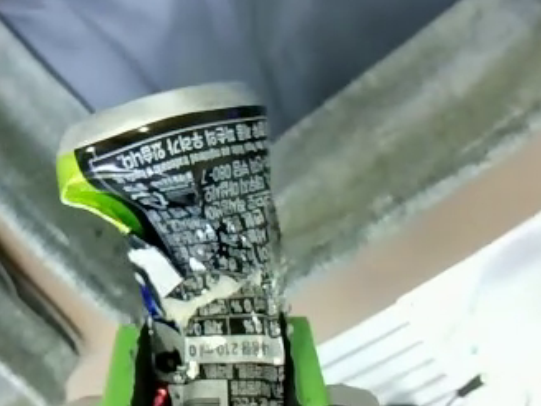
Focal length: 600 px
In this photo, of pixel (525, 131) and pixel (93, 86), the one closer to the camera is pixel (525, 131).
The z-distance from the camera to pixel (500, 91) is 26.2 cm.
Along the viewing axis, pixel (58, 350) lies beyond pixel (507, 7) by 7.8 cm.
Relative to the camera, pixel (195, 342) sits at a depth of 12.4 cm.
